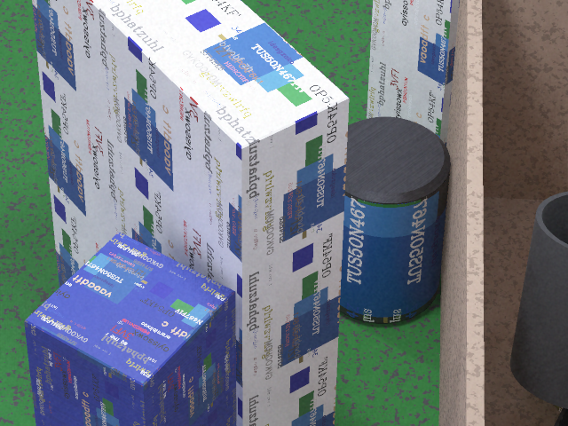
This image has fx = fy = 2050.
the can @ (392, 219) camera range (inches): 46.4
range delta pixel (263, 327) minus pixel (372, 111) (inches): -13.4
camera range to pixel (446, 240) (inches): 48.1
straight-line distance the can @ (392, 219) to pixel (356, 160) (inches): 1.6
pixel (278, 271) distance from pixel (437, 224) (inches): 8.6
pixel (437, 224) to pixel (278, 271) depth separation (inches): 7.7
